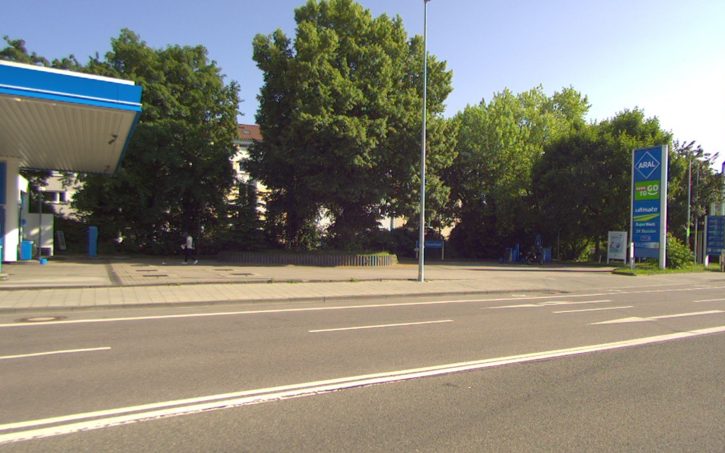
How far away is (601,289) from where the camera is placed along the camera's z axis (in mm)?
16473

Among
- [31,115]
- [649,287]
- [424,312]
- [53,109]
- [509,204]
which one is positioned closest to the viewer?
[424,312]

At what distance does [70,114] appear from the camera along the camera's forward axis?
50.1ft

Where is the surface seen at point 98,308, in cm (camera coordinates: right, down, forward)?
(-544, 162, 1023)

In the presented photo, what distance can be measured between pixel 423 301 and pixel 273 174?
847 inches

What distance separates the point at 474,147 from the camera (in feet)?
131

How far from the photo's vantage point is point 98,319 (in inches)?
354

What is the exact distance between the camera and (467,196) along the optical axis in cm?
4742

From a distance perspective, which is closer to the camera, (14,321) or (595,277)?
(14,321)

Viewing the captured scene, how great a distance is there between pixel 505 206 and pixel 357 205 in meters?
15.9

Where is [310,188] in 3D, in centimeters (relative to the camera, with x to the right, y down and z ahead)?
(-308, -216, 2971)

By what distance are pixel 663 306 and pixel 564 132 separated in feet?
88.4

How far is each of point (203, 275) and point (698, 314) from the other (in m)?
14.1

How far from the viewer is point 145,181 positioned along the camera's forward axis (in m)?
35.9

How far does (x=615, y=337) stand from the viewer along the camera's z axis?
7388 mm

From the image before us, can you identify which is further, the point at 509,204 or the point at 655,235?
the point at 509,204

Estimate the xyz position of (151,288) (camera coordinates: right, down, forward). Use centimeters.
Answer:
(-545, 153, 1282)

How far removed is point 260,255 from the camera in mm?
29633

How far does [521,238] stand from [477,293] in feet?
108

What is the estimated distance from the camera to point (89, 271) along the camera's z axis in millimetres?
17453

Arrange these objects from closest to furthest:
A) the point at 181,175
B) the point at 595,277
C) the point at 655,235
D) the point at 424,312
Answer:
the point at 424,312 → the point at 595,277 → the point at 655,235 → the point at 181,175

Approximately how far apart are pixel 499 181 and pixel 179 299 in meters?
32.4

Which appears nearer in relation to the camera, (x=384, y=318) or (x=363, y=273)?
(x=384, y=318)
